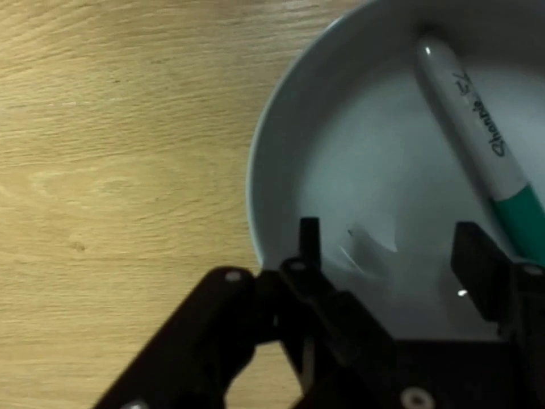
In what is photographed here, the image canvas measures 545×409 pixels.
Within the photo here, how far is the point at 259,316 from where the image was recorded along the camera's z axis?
0.12m

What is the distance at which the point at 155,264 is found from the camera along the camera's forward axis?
288mm

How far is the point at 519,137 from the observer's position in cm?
20.8

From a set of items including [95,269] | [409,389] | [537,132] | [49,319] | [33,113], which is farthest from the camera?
[49,319]

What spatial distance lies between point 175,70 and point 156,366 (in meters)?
0.20

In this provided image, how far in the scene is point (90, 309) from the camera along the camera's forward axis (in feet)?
1.02

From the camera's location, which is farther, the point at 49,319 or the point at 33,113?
the point at 49,319

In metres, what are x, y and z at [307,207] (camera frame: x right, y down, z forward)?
(0.021, 0.002, 0.239)

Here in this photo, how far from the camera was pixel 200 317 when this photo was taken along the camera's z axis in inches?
3.96

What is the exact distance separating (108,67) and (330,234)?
167 mm

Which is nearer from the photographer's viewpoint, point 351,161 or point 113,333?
point 351,161

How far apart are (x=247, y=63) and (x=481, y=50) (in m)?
0.12

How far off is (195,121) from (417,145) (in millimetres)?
130

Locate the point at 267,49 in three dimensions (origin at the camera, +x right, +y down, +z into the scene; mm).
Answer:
(-2, -86, 232)

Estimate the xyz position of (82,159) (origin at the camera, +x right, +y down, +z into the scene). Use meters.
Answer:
(-0.123, -0.029, 0.280)

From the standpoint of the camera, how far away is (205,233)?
0.27 meters

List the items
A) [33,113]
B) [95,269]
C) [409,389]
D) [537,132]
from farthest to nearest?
[95,269] → [33,113] → [537,132] → [409,389]

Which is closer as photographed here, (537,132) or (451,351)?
(451,351)

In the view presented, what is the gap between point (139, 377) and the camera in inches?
3.29

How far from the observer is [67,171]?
0.28 metres

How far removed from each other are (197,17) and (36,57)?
0.354 feet

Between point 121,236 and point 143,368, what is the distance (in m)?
0.22

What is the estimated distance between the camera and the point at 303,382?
0.11 meters
